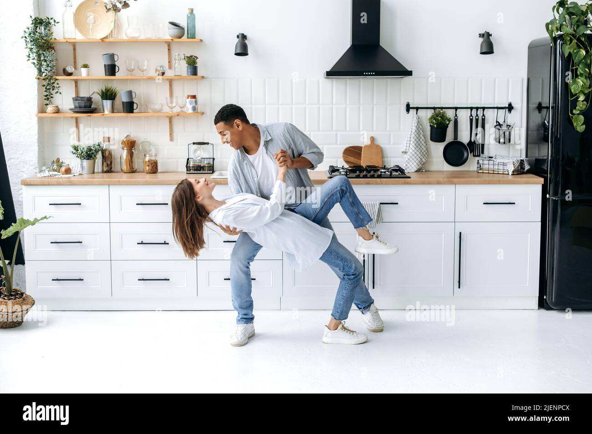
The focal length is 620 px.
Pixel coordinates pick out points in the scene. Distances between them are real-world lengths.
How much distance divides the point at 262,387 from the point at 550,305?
212 centimetres

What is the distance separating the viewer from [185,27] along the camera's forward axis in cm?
441

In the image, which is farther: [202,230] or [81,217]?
[81,217]

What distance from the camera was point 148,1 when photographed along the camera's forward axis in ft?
14.4

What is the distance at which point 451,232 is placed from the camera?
3961 mm

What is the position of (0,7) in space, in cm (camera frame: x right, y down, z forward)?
(-205, -145, 428)

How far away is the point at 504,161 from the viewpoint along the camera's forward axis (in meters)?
4.14

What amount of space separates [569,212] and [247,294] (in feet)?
6.81

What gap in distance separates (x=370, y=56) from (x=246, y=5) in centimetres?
97

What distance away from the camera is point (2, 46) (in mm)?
4309

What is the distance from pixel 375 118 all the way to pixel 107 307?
7.53 ft

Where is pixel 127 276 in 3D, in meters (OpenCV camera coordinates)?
(-1.10, 0.39, 4.04)

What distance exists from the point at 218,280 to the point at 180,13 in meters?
1.93

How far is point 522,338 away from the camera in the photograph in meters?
3.52

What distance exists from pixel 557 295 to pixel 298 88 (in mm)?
2255

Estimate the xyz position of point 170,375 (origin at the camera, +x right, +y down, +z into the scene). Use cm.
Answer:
(-61, 78, 303)

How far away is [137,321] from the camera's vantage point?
3.88 metres

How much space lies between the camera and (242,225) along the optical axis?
309cm

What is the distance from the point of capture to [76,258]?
4.01 m

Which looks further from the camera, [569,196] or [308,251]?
[569,196]

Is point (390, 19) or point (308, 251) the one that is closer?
point (308, 251)
